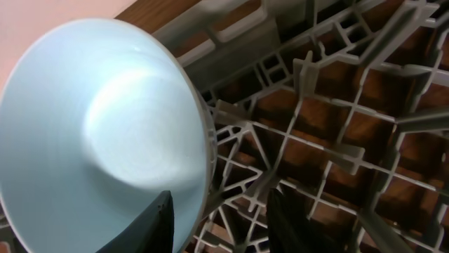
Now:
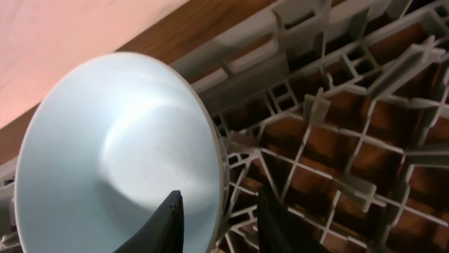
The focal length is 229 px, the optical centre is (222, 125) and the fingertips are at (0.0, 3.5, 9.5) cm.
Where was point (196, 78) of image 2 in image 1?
[183, 48]
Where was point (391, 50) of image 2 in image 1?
[385, 17]
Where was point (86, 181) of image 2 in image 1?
[71, 162]
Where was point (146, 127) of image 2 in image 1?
[131, 100]
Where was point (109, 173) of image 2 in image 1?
[94, 152]
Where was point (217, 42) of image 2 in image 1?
[200, 8]
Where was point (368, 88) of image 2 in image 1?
[361, 56]
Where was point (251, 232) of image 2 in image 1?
[244, 205]
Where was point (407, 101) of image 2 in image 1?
[400, 68]
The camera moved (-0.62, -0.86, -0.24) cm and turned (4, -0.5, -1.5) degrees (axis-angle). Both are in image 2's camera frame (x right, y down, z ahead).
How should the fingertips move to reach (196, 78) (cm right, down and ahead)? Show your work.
Match in image 1: (183, 48)
Lens distortion: small
Without the rotation = (183, 48) rotated by (-4, 0.5, 1.5) degrees = (188, 65)
Shift in y = 65 - 78 = -13 px
Pixels from centre = 65 - 125 = -60 px
Depth = (focal length × move down - pixels from centre × move ahead) / shift = (229 × (-0.86) - (-60) × (-0.24)) / (-13) = (-196.94 - 14.4) / (-13) = -211.34 / (-13) = 16.3 cm
Right of the camera = (x - centre x) × depth / focal length = (196 - 222) × 16.3 / 229 = -1.9 cm
Down from the camera = (y - centre y) × depth / focal length = (78 - 125) × 16.3 / 229 = -3.3 cm
Offset = (right, down, depth) - fingertips = (-1.9, -3.3, 16.3) - (0.0, 3.5, 9.5) = (-1.9, -6.8, 6.8) cm
Between the fingers? no
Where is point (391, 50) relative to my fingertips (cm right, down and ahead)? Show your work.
Match in image 1: (385, 17)
Lens distortion: small, but the point shifts too little to triangulate reliably
Estimated depth ≈ 18.4 cm
Right of the camera ≈ 13.8 cm
Down from the camera ≈ -6.1 cm
Offset = (right, down, depth) - fingertips = (13.8, -6.1, 18.4) - (0.0, 3.5, 9.5) = (13.8, -9.6, 8.9) cm
Between the fingers? no
